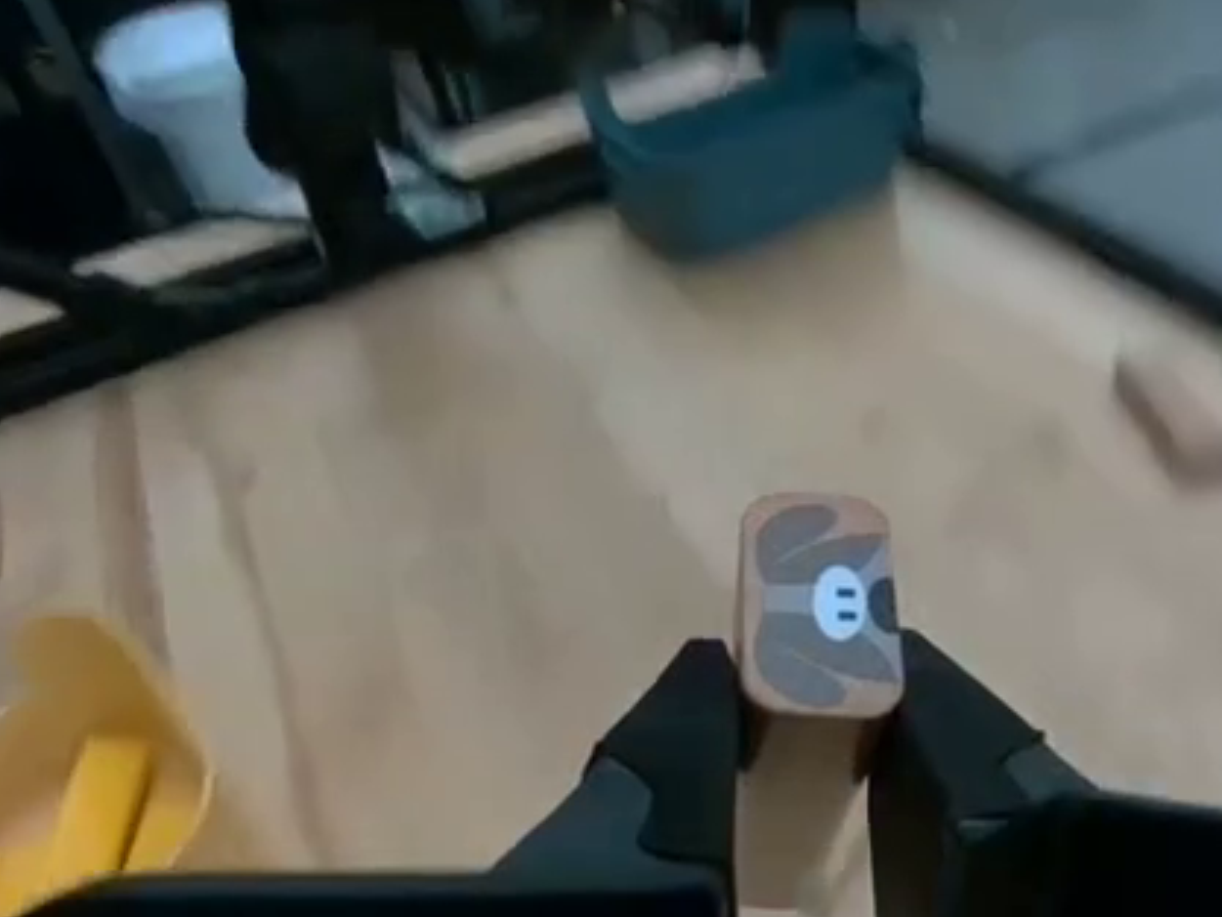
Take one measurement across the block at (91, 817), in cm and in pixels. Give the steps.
Actual span ≈ 3.0 cm
Opposite edges: (60, 807), (132, 831)
Span in pixels = √((132 − 60)² + (831 − 807)²) = 76 px
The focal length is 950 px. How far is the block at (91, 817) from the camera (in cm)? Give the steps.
Distance from the camera = focal length × actual span ÷ span in pixels = 950 × 3.0 ÷ 76 = 37.5 cm
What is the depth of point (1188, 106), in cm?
245.4
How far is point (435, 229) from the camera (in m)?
0.650
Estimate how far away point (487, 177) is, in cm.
69.7
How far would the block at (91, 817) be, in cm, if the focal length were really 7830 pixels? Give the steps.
Distance from the camera = focal length × actual span ÷ span in pixels = 7830 × 3.0 ÷ 76 = 309.1 cm
